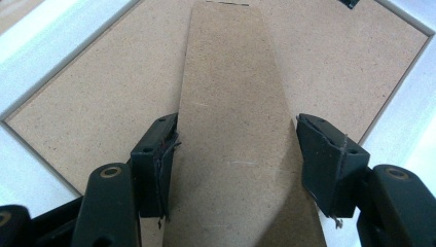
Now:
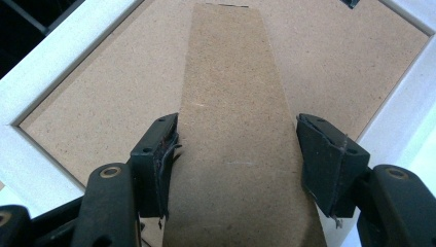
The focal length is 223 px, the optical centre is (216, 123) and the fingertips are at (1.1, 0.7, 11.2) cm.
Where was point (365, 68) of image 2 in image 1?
[367, 66]
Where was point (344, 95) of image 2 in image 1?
[348, 92]
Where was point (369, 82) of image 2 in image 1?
[372, 80]
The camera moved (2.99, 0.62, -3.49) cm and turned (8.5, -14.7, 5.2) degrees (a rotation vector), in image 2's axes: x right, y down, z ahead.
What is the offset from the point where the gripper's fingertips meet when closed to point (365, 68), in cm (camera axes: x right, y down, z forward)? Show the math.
Match in image 1: (367, 66)
Lens distortion: small
With the camera's turn undone = (367, 66) rotated by (-8.5, 14.7, -5.2) degrees = (456, 72)
Disparity in x = 456 - 365 = 91 px
Pixels from centre = 456 - 216 = 240 px
Depth = (focal length · move right - pixels from centre · move ahead) / disparity = (223 · 2.99 - 240 · (-3.49)) / 91 = (666.77 - (-837.6)) / 91 = 1504.37 / 91 = 16.5 cm
Right of the camera = (x - centre x) · depth / focal length = (365 - 216) · 16.5 / 223 = 11.0 cm
Down from the camera = (y - centre y) · depth / focal length = (68 - 123) · 16.5 / 223 = -4.1 cm
Offset = (right, down, depth) - fingertips = (11.0, -4.1, 16.5) - (1.1, 0.7, 11.2) = (9.9, -4.8, 5.3) cm
Between the fingers? no
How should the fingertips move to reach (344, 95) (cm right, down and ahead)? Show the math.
Match in image 1: (348, 92)
Lens distortion: small
With the camera's turn undone = (348, 92) rotated by (-8.5, 14.7, -5.2) degrees = (435, 105)
Disparity in x = 435 - 344 = 91 px
Pixels from centre = 435 - 216 = 219 px
Depth = (focal length · move right - pixels from centre · move ahead) / disparity = (223 · 2.99 - 219 · (-3.49)) / 91 = (666.77 - (-764.31)) / 91 = 1431.08 / 91 = 15.7 cm
Right of the camera = (x - centre x) · depth / focal length = (344 - 216) · 15.7 / 223 = 9.0 cm
Down from the camera = (y - centre y) · depth / focal length = (95 - 123) · 15.7 / 223 = -2.0 cm
Offset = (right, down, depth) - fingertips = (9.0, -2.0, 15.7) - (1.1, 0.7, 11.2) = (7.9, -2.7, 4.5) cm
Between the fingers? no
